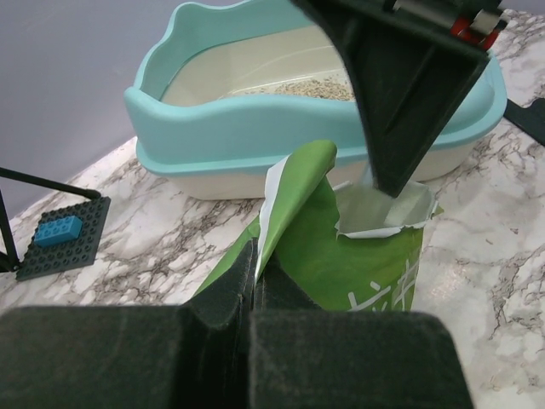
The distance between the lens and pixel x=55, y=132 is 590 mm.
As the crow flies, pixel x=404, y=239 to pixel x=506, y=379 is 218 mm.
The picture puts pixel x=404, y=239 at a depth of 175 mm.
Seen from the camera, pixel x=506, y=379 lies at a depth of 286 mm.
